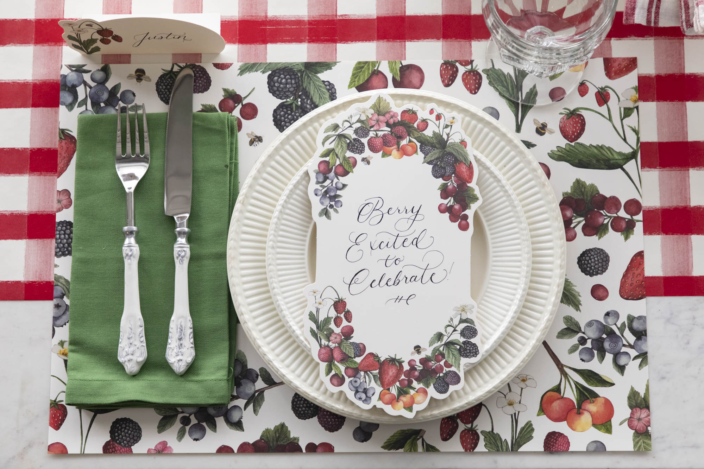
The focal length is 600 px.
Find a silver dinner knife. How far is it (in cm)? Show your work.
Location: (181, 214)
Edge pixels: (181, 70), (181, 372)
Size in the image = 372 - 70 = 302 px
Real size ≈ 23.5 cm
Depth = focal length × real size / size in the image = 600 × 23.5 / 302 = 46.7 cm
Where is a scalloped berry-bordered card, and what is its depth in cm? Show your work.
Location: (393, 255)
Edge pixels: (387, 97), (393, 412)
Size in the image = √((393 - 387)² + (412 - 97)²) = 315 px
Real size ≈ 23.6 cm
Depth = focal length × real size / size in the image = 600 × 23.6 / 315 = 45.0 cm
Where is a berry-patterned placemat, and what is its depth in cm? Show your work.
Location: (559, 371)
Edge pixels: (57, 274), (640, 270)
Size in the image = √((640 - 57)² + (274 - 270)²) = 583 px
Real size ≈ 46.7 cm
Depth = focal length × real size / size in the image = 600 × 46.7 / 583 = 48.1 cm
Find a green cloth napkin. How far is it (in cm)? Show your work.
Location: (152, 269)
Edge pixels: (142, 406), (161, 115)
Size in the image = √((161 - 142)² + (406 - 115)²) = 292 px
Real size ≈ 22.9 cm
Depth = focal length × real size / size in the image = 600 × 22.9 / 292 = 47.1 cm
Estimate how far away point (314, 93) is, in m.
0.488
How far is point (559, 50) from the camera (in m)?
0.452
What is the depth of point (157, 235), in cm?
47.2
